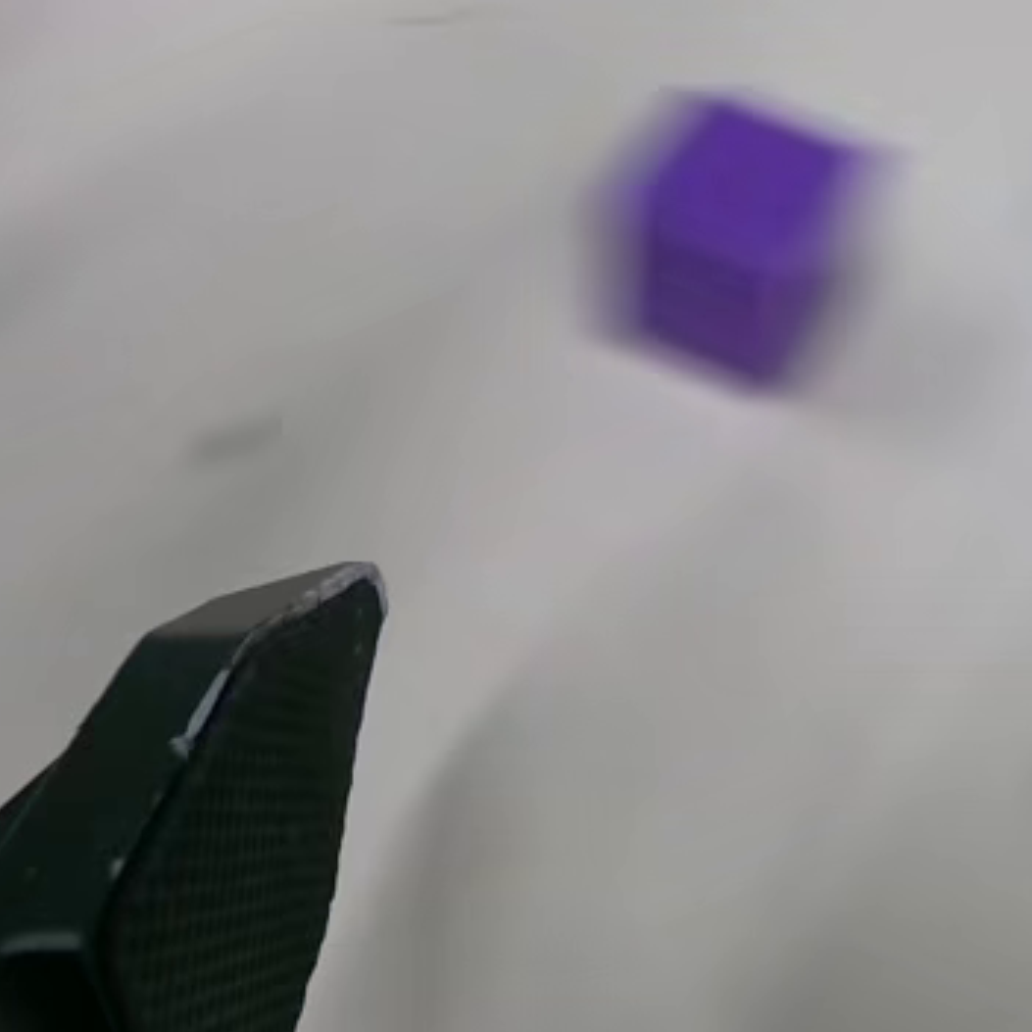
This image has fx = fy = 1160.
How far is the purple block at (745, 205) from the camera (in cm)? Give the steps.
Actual size ≈ 3.5 cm
Endpoints: (690, 350), (778, 123)
Apparent size = sqrt((778 - 690)^2 + (350 - 123)^2) = 243 px
Distance = focal length * actual size / apparent size = 1160 * 3.5 / 243 = 16.7 cm
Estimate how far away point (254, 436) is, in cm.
16.7
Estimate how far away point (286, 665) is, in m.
0.08
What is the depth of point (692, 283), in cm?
16.3
